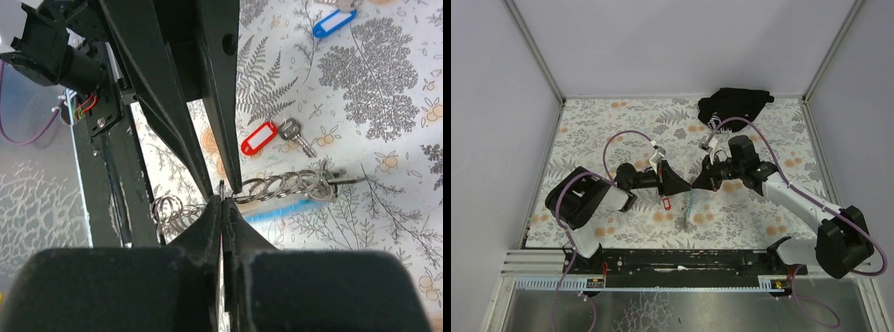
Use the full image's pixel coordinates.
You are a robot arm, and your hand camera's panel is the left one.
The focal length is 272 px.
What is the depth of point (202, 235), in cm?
9.0
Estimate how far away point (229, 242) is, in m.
0.084
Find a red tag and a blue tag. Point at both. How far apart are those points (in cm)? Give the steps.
Red tag: pixel (261, 136), depth: about 31.0 cm
Blue tag: pixel (332, 22), depth: about 29.4 cm
Gap in the image plane: about 14.6 cm
Depth gap = 31.0 - 29.4 = 1.6 cm
Distance = sqrt(gap in the image plane^2 + depth gap^2) = sqrt(14.6^2 + 1.6^2) = 14.7 cm
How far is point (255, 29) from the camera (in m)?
0.342
